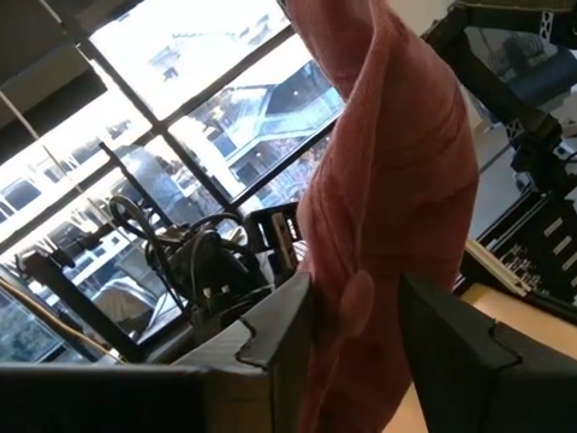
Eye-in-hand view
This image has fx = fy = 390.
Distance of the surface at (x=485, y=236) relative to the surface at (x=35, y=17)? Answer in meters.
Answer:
Estimated: 3.386 meters.
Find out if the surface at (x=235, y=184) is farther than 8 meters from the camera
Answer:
no
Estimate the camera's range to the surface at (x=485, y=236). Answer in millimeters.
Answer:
667 millimeters, roughly.
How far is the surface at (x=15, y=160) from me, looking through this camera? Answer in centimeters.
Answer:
316.6 centimeters.
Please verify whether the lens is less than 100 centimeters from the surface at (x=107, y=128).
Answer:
no
